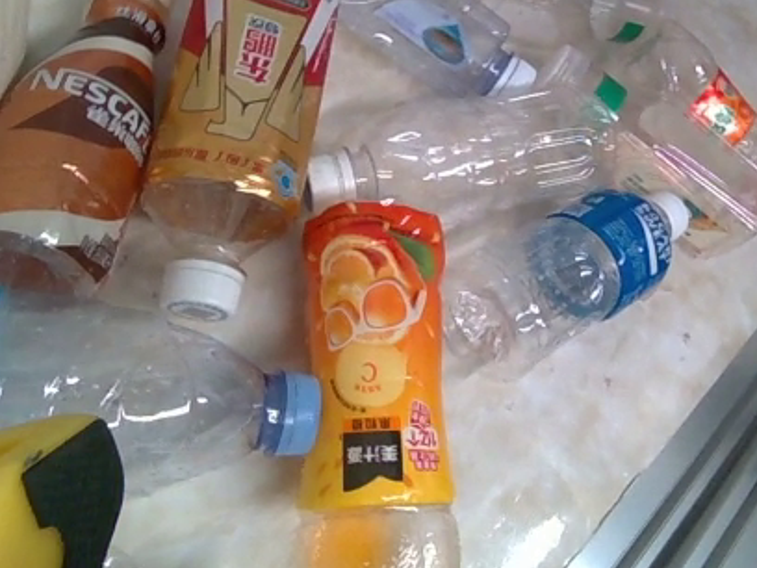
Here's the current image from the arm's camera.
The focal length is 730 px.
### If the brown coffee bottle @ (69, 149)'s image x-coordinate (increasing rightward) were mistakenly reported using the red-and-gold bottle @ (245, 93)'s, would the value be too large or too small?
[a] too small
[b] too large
[b] too large

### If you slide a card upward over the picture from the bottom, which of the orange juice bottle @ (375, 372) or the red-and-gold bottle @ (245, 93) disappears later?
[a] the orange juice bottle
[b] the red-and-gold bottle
[b] the red-and-gold bottle

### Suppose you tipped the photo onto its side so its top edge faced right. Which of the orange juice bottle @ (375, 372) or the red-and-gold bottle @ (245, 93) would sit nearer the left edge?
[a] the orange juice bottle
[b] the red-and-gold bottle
[a] the orange juice bottle

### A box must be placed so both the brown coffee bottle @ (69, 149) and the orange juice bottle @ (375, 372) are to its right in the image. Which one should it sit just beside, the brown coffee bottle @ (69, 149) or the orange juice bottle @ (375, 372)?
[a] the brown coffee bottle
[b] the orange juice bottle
[a] the brown coffee bottle

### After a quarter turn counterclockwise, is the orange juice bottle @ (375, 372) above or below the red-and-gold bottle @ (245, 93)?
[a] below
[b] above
[b] above

